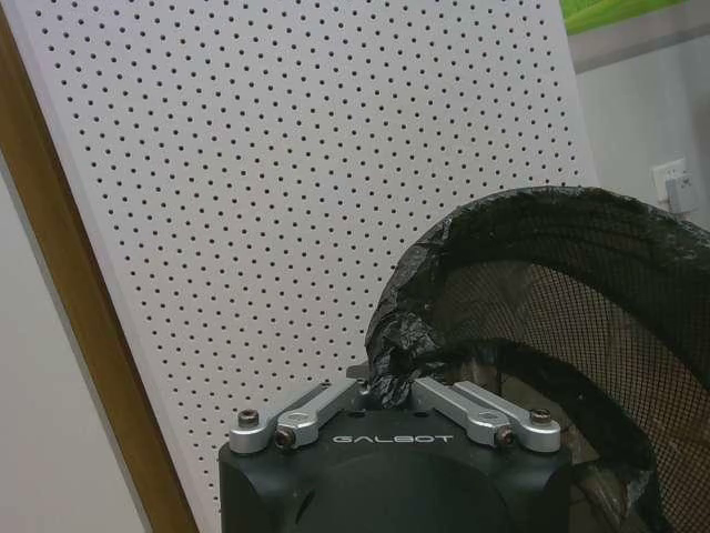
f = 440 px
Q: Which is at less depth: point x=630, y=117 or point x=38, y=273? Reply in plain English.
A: It's point x=38, y=273.
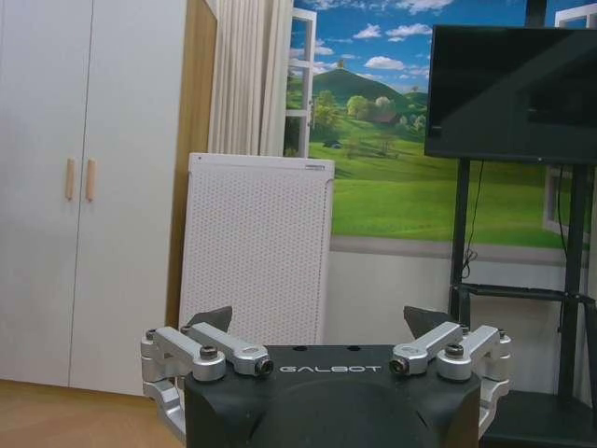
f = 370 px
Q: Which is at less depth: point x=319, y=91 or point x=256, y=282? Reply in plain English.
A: It's point x=256, y=282.
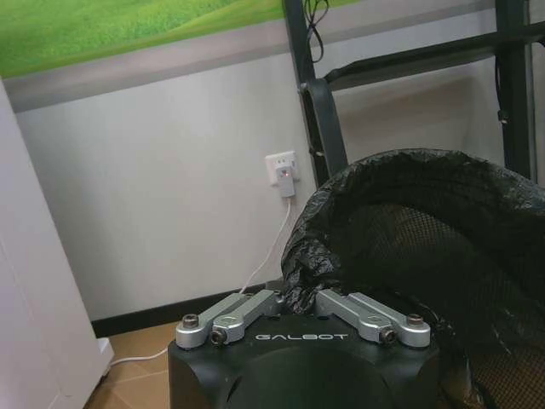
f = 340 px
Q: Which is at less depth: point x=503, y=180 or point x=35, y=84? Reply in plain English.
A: It's point x=503, y=180.
